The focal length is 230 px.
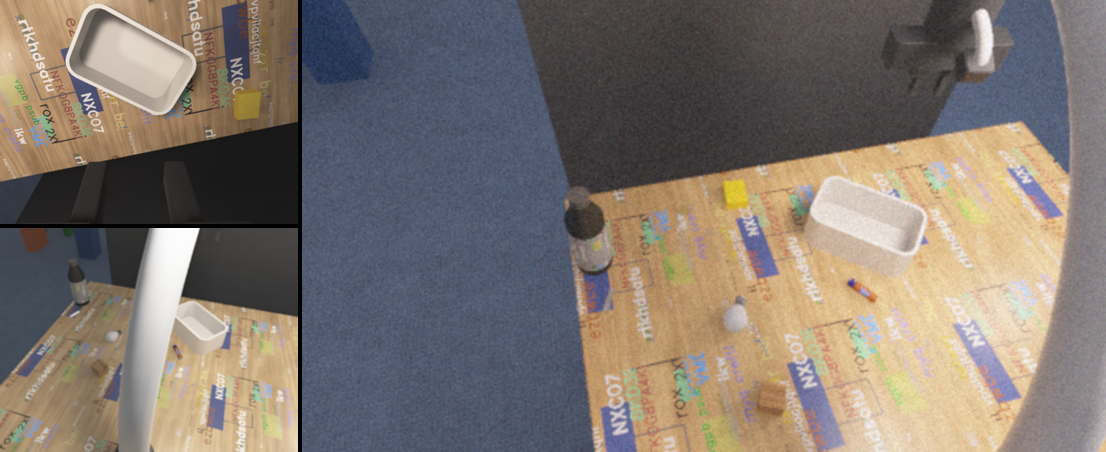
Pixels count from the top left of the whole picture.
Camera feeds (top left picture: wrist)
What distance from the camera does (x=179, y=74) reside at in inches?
14.82

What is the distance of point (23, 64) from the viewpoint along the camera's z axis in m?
0.38

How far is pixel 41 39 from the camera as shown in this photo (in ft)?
1.20

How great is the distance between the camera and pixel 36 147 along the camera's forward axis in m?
0.45

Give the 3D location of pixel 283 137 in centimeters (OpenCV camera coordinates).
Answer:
(43.5, 8.1, 77.3)

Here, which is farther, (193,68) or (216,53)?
(216,53)

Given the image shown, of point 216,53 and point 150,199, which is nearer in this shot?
point 216,53

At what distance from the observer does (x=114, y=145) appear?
45.3 centimetres

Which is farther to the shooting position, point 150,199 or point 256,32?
point 150,199

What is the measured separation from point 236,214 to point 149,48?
43.5cm

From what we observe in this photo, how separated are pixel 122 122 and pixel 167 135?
3.67 inches

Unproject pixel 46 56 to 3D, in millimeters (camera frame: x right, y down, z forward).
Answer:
(-173, -93, 376)

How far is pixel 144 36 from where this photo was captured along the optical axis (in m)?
0.37

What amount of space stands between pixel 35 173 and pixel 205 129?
36.5 cm

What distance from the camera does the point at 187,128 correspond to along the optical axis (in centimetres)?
44.6

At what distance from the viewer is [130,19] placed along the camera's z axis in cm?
30.0

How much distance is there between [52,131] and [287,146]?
0.68 m

